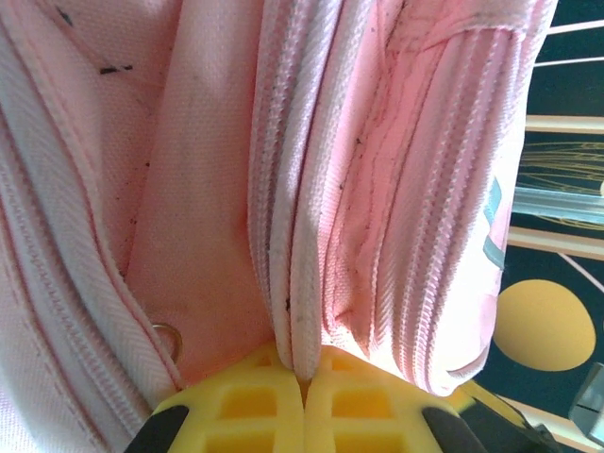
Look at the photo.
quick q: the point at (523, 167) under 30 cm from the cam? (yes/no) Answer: No.
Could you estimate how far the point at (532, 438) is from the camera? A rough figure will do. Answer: 21 cm.
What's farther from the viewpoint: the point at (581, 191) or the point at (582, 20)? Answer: The point at (581, 191).
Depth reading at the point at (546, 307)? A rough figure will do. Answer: 74 cm.
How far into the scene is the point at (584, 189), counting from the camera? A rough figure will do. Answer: 73 cm.
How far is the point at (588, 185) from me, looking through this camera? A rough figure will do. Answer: 72 cm.
